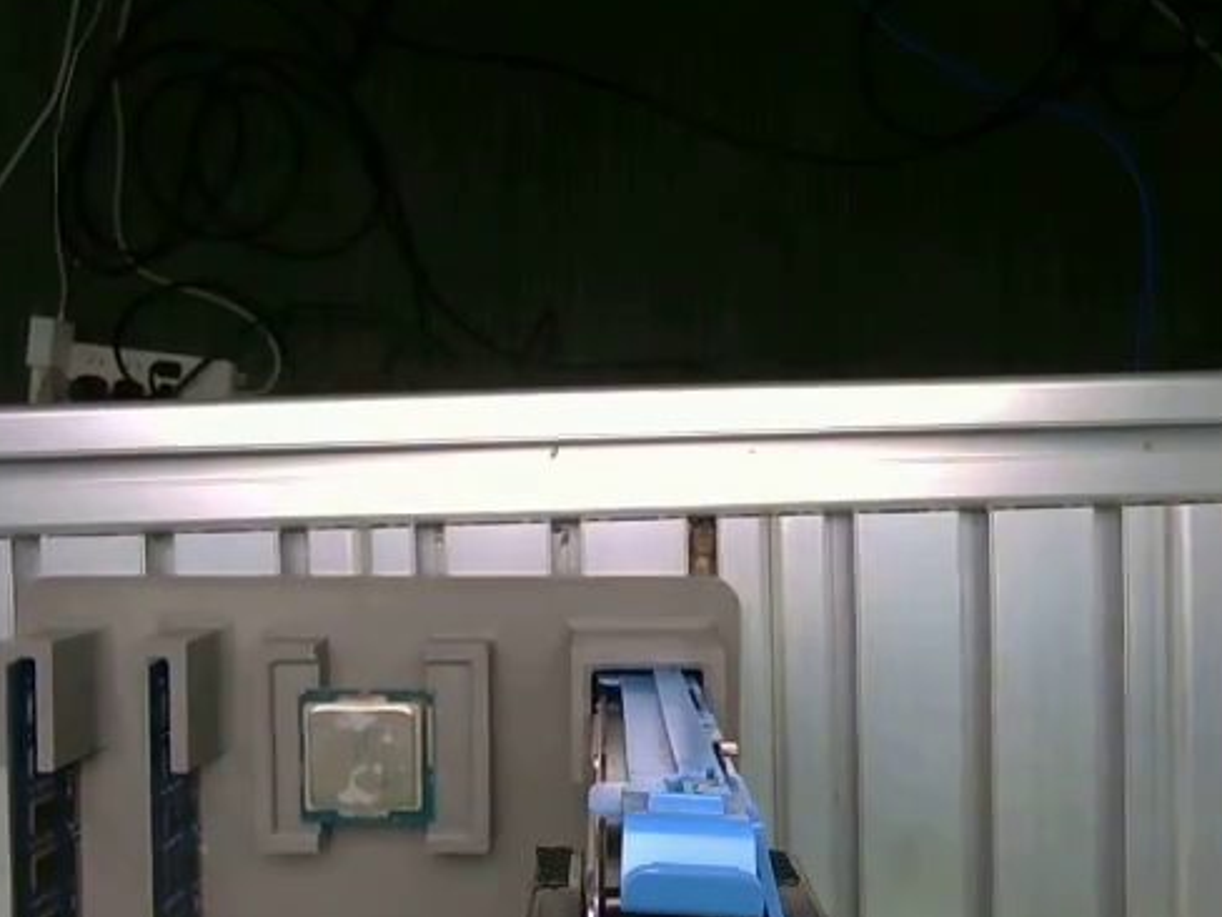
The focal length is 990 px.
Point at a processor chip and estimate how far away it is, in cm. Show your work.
Pixel: (364, 737)
Opposite edges: (365, 692), (365, 820)
Apparent size = 820 - 692 = 128 px
Physical size ≈ 3.5 cm
Depth = focal length × physical size / apparent size = 990 × 3.5 / 128 = 27.1 cm
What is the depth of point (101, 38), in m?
1.117
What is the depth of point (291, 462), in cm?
29.0
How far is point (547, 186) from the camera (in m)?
1.113
